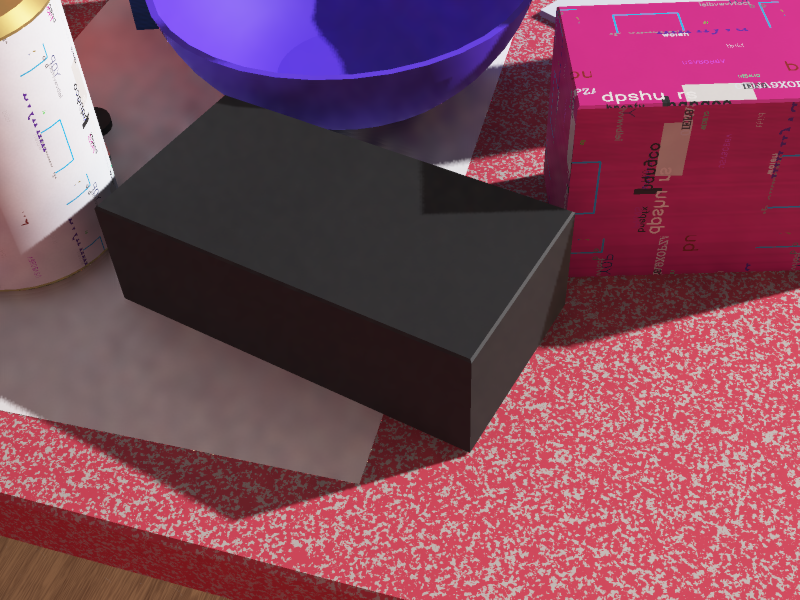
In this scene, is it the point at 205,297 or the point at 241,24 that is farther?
the point at 241,24

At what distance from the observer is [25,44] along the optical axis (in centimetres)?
33.3

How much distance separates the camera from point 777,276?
0.386 meters

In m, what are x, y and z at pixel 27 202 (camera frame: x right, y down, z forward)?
(-0.132, -0.035, 0.365)

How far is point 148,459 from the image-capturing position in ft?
1.115

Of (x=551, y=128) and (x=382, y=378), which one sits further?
(x=551, y=128)

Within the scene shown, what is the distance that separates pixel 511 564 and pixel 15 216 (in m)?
0.211

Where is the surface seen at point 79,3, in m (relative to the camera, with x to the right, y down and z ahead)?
(-0.170, -0.157, 0.544)

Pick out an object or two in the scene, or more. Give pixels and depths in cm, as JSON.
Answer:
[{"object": "box", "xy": [344, 263], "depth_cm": 33.3}]

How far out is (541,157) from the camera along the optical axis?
440mm

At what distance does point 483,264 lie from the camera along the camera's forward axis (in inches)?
12.99

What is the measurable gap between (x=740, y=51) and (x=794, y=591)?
0.582 feet

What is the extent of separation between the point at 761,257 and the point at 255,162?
190 millimetres

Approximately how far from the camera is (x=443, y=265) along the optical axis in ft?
1.084

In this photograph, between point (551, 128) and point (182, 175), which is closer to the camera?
point (182, 175)

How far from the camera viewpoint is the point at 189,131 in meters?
0.385

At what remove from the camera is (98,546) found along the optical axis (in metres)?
0.336

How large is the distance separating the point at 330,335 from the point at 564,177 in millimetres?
105
